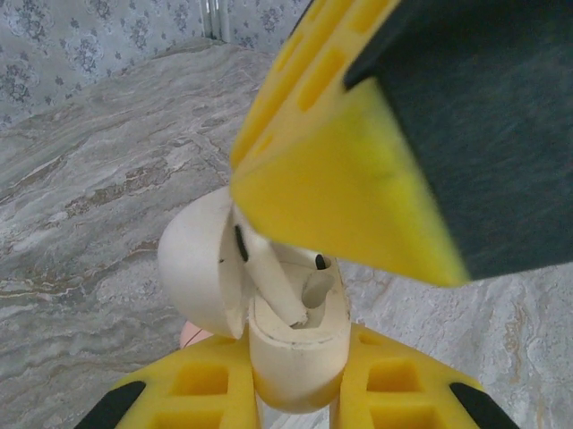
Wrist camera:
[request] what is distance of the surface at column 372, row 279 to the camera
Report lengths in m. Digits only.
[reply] 0.317
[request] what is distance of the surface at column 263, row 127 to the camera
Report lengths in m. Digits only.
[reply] 0.074
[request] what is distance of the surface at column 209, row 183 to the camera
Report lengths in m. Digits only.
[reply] 0.397
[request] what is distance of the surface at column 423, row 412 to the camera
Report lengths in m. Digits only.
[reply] 0.056
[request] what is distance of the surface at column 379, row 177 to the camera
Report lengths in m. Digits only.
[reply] 0.042
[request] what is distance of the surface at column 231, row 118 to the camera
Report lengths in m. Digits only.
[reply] 0.499
